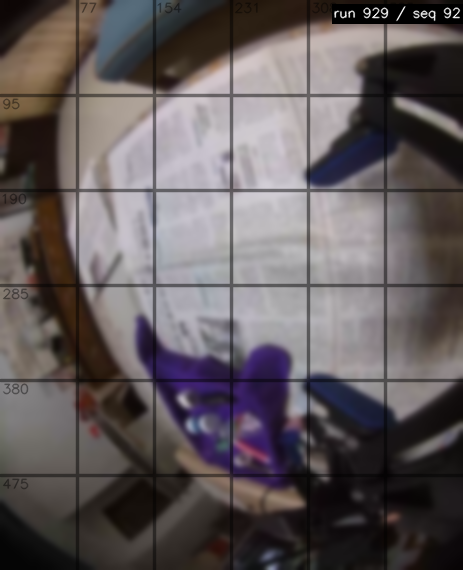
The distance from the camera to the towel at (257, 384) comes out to 0.204 metres.
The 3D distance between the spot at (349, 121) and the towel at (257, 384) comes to 0.221 metres.
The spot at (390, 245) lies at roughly 0.130 metres from the camera.
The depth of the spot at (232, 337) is 0.236 metres.
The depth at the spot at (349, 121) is 0.062 metres.
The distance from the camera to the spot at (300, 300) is 0.182 metres.
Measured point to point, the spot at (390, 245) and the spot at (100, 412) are 2.028 metres apart.
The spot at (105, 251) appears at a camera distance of 0.317 metres.
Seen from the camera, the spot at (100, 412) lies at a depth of 1.263 metres.
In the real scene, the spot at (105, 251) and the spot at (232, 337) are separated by 0.259 metres, point to point.
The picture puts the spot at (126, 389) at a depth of 1.758 metres.
